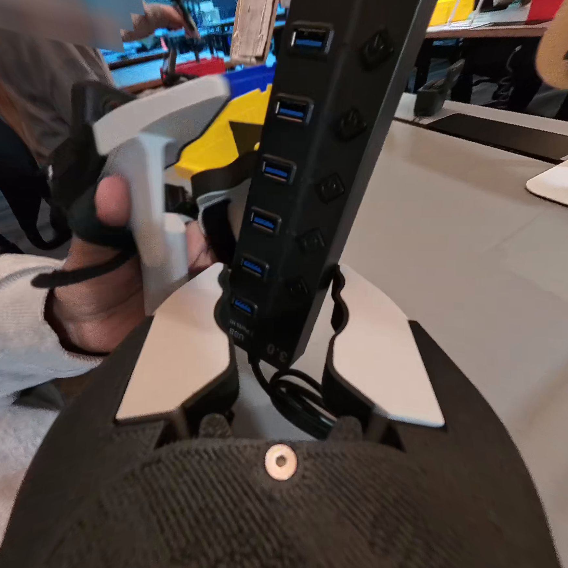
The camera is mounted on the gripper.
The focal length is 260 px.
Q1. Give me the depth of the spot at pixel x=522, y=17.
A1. 143 cm

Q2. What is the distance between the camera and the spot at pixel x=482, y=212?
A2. 35 cm

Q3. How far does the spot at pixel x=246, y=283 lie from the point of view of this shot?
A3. 13 cm

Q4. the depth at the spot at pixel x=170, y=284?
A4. 12 cm

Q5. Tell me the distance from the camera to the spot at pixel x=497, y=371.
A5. 21 cm

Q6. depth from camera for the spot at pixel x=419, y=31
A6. 8 cm

